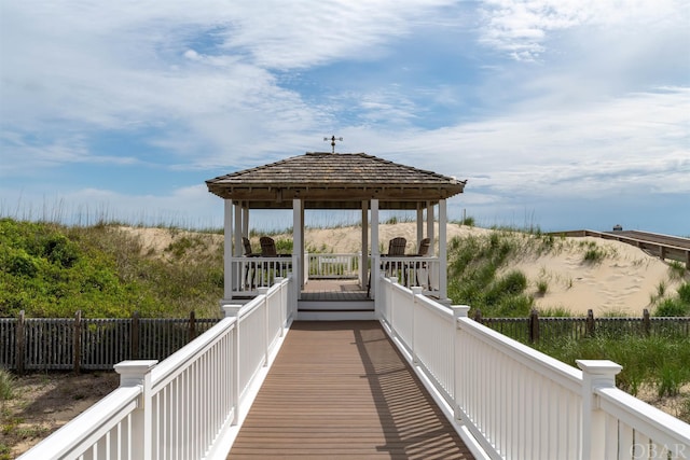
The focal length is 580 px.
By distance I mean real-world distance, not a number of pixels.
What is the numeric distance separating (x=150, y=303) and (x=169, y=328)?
664 cm

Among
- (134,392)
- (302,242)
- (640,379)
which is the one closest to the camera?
(134,392)

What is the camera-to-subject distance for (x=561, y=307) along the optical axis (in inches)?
756

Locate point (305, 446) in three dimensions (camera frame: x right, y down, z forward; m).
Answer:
(-0.35, 1.94, 5.14)

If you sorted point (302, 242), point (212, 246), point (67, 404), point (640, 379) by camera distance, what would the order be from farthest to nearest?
point (212, 246) → point (302, 242) → point (67, 404) → point (640, 379)

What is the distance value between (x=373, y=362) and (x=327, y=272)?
13.6 meters

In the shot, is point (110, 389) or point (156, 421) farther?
point (110, 389)

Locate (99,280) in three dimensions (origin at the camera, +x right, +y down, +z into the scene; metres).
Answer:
(-9.21, 1.90, 21.59)

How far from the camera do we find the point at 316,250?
32.4 meters

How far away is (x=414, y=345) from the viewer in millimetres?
8281

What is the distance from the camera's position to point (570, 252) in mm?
24484

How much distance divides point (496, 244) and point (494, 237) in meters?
0.62

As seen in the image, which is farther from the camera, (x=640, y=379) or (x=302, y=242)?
(x=302, y=242)

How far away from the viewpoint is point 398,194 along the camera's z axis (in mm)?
14750

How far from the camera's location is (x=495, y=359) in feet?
14.7

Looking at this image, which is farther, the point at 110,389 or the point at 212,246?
the point at 212,246

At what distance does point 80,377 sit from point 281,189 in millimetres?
7183

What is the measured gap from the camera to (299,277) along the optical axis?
13906mm

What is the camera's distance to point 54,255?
22.0 m

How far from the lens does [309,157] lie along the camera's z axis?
53.0ft

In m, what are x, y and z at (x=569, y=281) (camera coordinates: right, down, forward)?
(8.50, 1.96, 21.75)

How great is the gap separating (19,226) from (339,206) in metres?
13.7

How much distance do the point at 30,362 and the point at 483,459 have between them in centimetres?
1411
